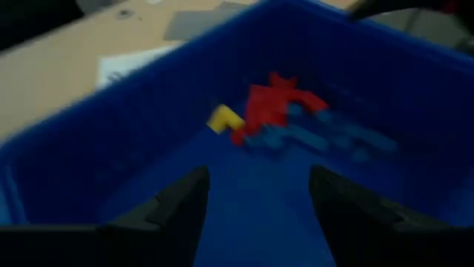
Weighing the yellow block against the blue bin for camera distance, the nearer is the blue bin.
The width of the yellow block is 6 cm.
